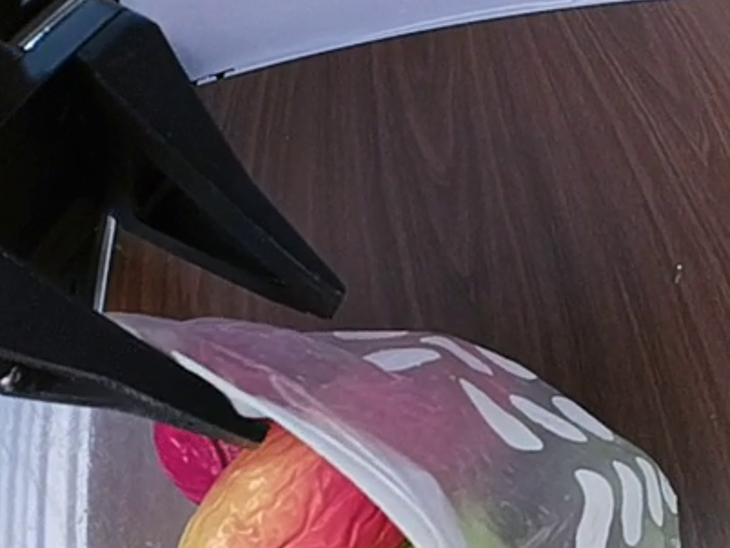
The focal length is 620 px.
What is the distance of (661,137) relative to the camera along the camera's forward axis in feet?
1.334

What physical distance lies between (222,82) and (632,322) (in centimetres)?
41.4

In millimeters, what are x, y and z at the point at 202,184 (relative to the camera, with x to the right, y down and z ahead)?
(-35, -19, 127)

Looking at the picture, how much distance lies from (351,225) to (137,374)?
1.064 feet

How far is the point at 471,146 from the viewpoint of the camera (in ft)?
1.446

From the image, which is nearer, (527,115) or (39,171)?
(39,171)

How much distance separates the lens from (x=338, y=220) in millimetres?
435

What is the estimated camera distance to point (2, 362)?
0.102m

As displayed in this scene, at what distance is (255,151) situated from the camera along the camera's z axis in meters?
0.490

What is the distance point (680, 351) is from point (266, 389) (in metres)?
0.294

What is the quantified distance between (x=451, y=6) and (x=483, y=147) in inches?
8.61

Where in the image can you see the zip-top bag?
[551, 469]

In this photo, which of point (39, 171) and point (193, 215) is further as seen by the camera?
point (193, 215)

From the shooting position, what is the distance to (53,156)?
127mm

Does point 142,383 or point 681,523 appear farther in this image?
point 681,523

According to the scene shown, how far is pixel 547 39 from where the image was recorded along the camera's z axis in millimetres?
481

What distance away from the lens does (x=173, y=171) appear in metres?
0.127

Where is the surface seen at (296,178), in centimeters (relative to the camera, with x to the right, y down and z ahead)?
(-5.2, -7.2, 46.3)
